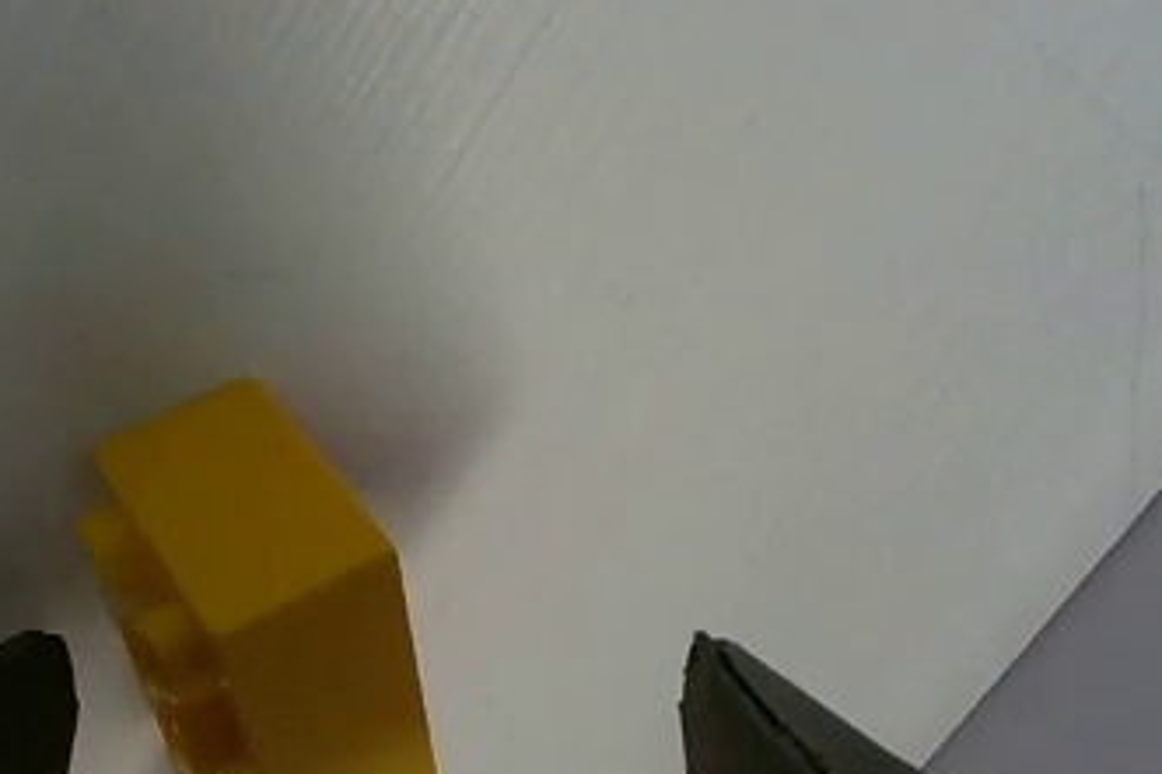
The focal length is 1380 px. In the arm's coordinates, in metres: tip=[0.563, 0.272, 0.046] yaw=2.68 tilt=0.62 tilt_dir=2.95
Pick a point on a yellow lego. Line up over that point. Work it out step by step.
Yellow lego: at (271, 670)
Spot straight below the gripper: (373, 663)
Offset right in the image ≈ -0.016 m
Offset up in the image ≈ 0.016 m
Image right, in the arm's axes = (cos(yaw), sin(yaw)) = (cos(2.68), sin(2.68)) = (-0.895, 0.445)
Image up, in the arm's axes = (-sin(yaw), cos(yaw)) = (-0.445, -0.895)
Move = offset right · image right + offset up · image up = -0.016 · (-0.895, 0.445) + 0.016 · (-0.445, -0.895) = (0.007, -0.021) m
Target = tip + move = (0.563, 0.272) + (0.007, -0.021) = (0.570, 0.251) m
Distance to move = √(0.007² + (-0.021)²) = 0.022 m
Lined up before moving (within 0.02 m)? 0.022 ≥ 0.02, so no
